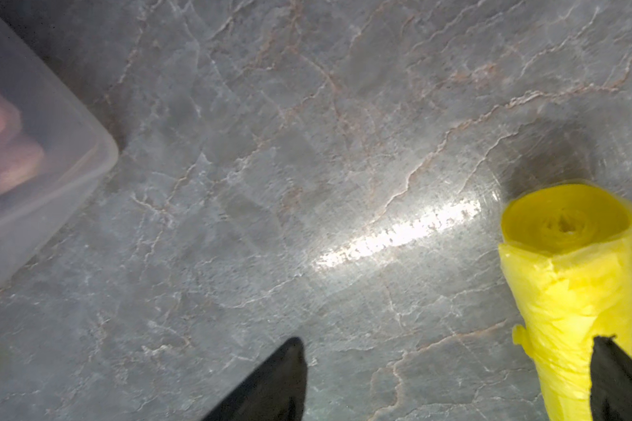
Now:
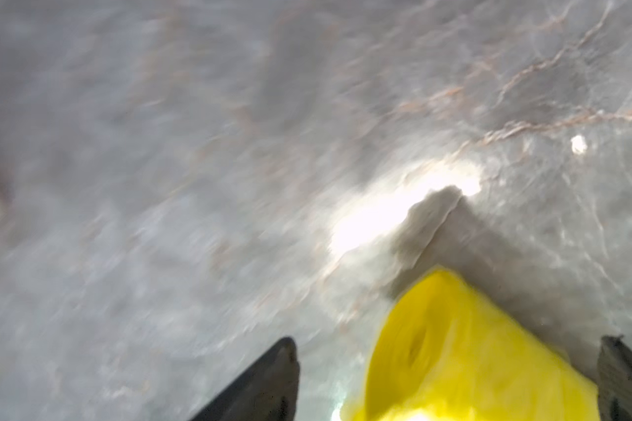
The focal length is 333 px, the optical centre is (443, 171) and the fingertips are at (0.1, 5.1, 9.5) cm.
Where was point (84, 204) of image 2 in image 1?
[185, 154]
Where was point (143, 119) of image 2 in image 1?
[254, 81]
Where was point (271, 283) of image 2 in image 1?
[327, 227]
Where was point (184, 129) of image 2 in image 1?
[285, 90]
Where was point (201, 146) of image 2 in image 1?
[295, 105]
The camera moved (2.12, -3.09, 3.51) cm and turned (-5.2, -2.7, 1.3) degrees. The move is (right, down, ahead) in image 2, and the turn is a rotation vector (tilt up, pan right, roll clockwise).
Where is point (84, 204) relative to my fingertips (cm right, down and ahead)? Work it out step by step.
Same point in image 1: (185, 154)
Lens distortion: small
With the camera's turn undone = (185, 154) rotated by (5.2, 2.7, -1.3) degrees = (207, 130)
Disparity in x = 207 − 84 = 123 px
Pixels from centre = 207 − 443 = -236 px
Depth = (focal length × move right − pixels from centre × move ahead) ÷ disparity = (333 × 2.12 − (-236) × 3.51) ÷ 123 = (705.96 − (-828.36)) ÷ 123 = 1534.32 ÷ 123 = 12.5 cm
Right of the camera = (x − centre x) × depth ÷ focal length = (84 − 443) × 12.5 ÷ 333 = -13.5 cm
Down from the camera = (y − centre y) × depth ÷ focal length = (204 − 171) × 12.5 ÷ 333 = 1.2 cm
From the fingertips = (right, down, depth) − fingertips = (-13.5, 1.2, 12.5) − (0.1, 5.1, 9.5) = (-13.6, -3.9, 3.0) cm
Between the fingers? no
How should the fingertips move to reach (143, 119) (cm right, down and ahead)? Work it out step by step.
Same point in image 1: (254, 81)
Lens distortion: small
With the camera's turn undone = (254, 81) rotated by (5.2, 2.7, -1.3) degrees = (267, 55)
Disparity in x = 267 − 143 = 124 px
Pixels from centre = 267 − 443 = -176 px
Depth = (focal length × move right − pixels from centre × move ahead) ÷ disparity = (333 × 2.12 − (-176) × 3.51) ÷ 124 = (705.96 − (-617.76)) ÷ 124 = 1323.72 ÷ 124 = 10.7 cm
Right of the camera = (x − centre x) × depth ÷ focal length = (143 − 443) × 10.7 ÷ 333 = -9.6 cm
Down from the camera = (y − centre y) × depth ÷ focal length = (119 − 171) × 10.7 ÷ 333 = -1.7 cm
From the fingertips = (right, down, depth) − fingertips = (-9.6, -1.7, 10.7) − (0.1, 5.1, 9.5) = (-9.7, -6.8, 1.2) cm
Between the fingers? no
